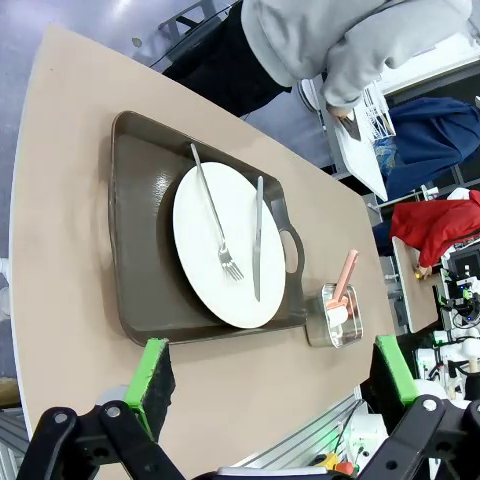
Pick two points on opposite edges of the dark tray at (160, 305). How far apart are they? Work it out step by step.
Actual span: about 28.0 cm
Opposite edges: (195, 140), (217, 337)
Span in pixels = sqrt((217 - 195)^2 + (337 - 140)^2) = 198 px
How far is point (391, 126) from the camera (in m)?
1.853
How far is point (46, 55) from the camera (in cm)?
34.5
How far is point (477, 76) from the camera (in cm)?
434.2
